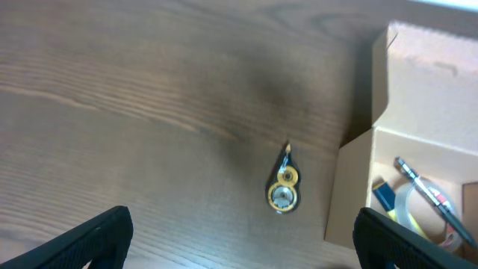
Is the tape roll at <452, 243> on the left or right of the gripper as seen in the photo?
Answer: right
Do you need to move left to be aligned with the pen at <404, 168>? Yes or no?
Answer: no
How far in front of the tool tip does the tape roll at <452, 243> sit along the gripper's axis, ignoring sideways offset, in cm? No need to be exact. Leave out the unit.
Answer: 15
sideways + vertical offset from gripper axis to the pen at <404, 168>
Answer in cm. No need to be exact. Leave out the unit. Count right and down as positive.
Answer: 22, 11
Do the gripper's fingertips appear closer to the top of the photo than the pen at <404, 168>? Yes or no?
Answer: no
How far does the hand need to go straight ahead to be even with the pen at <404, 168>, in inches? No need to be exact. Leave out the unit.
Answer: 8
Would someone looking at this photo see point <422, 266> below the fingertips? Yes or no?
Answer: yes
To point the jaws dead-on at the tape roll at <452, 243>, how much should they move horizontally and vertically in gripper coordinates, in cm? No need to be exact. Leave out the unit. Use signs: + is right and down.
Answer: 28, 19
